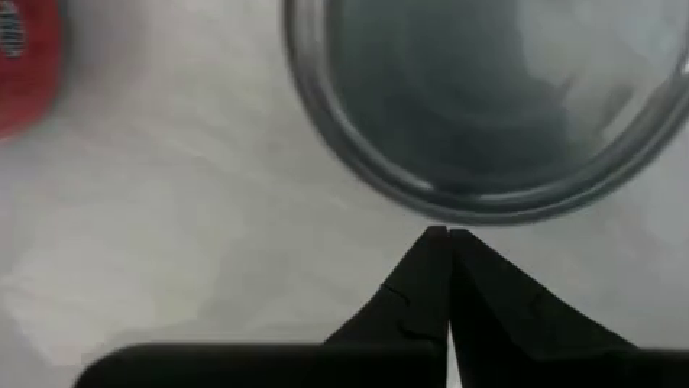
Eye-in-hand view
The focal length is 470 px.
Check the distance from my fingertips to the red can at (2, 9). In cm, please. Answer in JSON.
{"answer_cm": 11.8}

